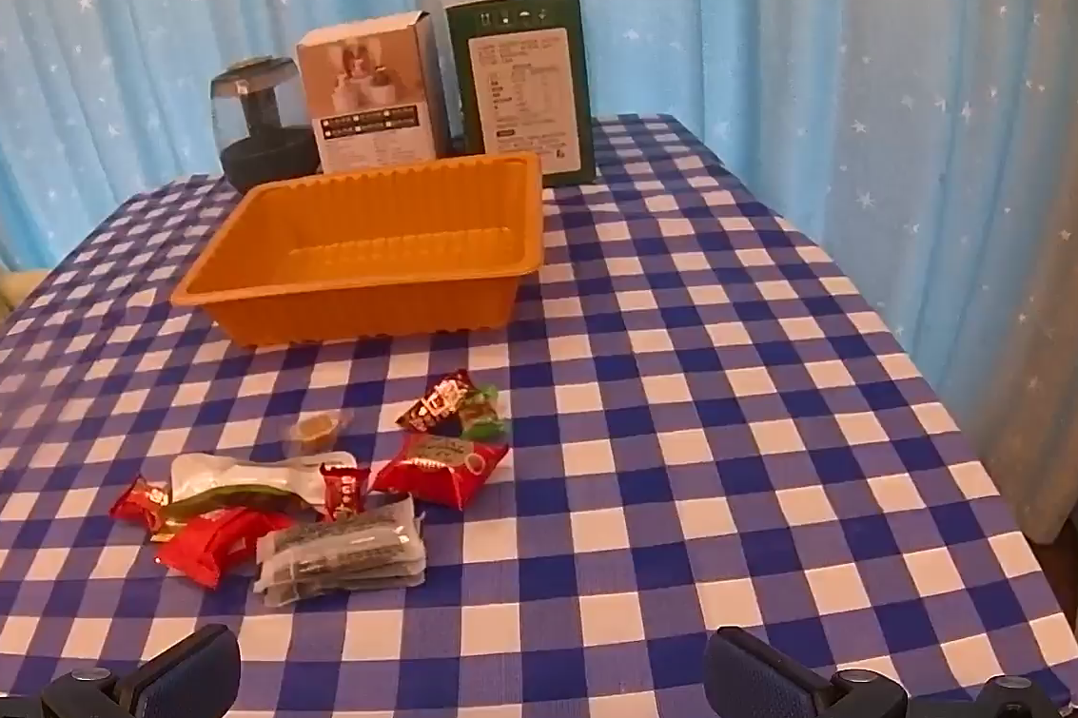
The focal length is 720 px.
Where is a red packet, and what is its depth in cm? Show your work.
Pixel: (434, 470)
Endpoints: (432, 502), (447, 437)
Apparent span = sqrt((447 - 432)^2 + (502 - 437)^2) = 67 px
Actual span: about 3.6 cm
Distance from the camera = focal length * actual span / apparent span = 720 * 3.6 / 67 = 38.7 cm
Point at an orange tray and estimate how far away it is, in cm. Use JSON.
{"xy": [413, 247], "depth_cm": 62.1}
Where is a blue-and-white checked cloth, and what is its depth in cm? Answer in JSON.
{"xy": [730, 449], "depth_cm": 39.1}
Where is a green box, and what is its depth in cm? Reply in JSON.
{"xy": [519, 46], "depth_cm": 59.3}
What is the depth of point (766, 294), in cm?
50.7
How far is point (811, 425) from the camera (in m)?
0.395
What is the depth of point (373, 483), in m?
0.413
